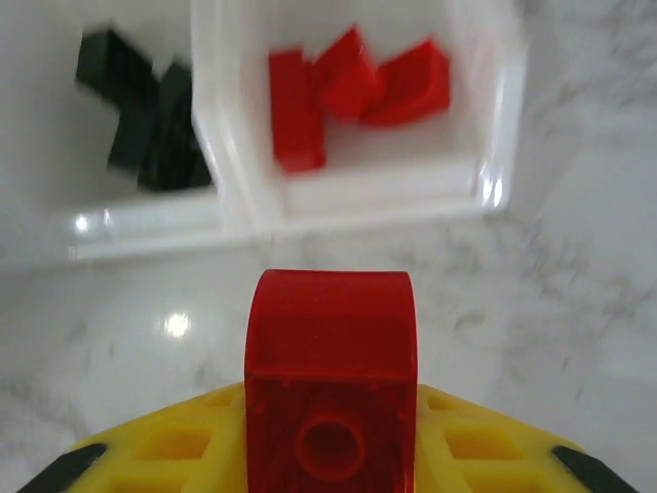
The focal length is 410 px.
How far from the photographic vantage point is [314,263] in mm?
225

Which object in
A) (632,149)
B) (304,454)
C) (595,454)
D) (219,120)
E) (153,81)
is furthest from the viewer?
(153,81)

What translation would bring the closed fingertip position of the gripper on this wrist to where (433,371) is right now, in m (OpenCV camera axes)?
(0.053, 0.025, 0.110)

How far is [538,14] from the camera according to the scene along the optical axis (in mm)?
234

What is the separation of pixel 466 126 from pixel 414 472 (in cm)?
16.4

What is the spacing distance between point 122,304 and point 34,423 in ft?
0.275

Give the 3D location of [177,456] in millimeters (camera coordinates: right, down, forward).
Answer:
(-27, 37, 71)

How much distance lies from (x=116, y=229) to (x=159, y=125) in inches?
2.22

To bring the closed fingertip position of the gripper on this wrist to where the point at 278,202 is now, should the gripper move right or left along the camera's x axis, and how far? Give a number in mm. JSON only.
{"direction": "left", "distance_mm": 23}

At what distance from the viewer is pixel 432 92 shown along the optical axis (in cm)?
20.1

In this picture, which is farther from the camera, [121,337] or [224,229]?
[121,337]

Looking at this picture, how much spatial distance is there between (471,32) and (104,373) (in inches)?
10.07

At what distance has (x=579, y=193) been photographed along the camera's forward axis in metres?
0.209

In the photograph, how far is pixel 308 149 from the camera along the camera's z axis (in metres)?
0.204

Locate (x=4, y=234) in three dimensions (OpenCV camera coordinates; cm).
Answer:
(-16.8, -0.8, 20.8)

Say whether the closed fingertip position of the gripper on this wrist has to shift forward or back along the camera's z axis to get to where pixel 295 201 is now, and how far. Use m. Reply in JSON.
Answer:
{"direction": "forward", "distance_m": 0.094}

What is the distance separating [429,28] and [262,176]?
0.482ft

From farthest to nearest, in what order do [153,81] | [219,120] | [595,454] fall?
[153,81], [595,454], [219,120]

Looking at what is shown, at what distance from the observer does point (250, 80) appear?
18.0 cm

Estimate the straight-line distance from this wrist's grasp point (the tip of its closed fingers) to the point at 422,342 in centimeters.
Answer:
12.4

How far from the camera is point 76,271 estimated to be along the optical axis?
24.8 centimetres

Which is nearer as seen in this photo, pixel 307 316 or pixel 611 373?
pixel 307 316

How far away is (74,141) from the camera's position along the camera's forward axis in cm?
24.8

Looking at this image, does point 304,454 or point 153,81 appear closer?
point 304,454

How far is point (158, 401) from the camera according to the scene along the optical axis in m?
0.223

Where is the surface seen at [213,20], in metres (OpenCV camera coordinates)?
(-0.049, -0.097, 0.170)

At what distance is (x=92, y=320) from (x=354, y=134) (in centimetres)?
19.0
